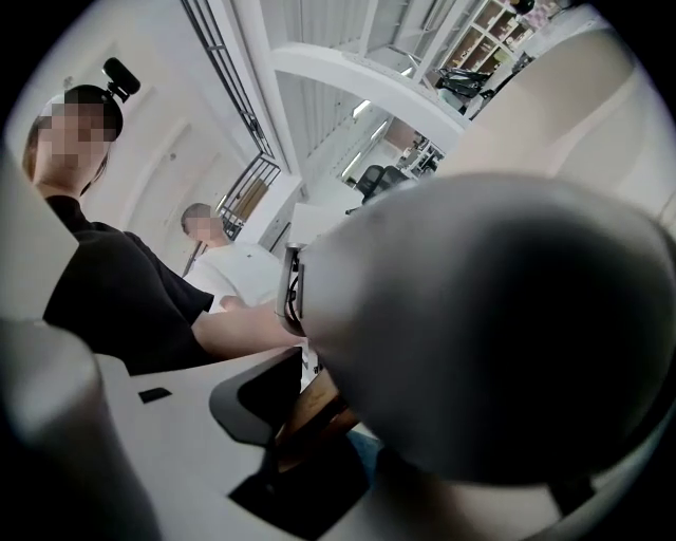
Operator: In this image, which is closer: the spot at (433, 140) or the spot at (273, 190)?
Robot: the spot at (433, 140)
Operator: In this picture, how far from the camera is the spot at (281, 206)?
Robot: 2.94 metres
Operator: The spot at (250, 209) and the spot at (346, 206): which is further from the camera?
Robot: the spot at (346, 206)
Operator: Tell me: the spot at (306, 192) or the spot at (284, 198), which is nearer the camera?
Robot: the spot at (284, 198)
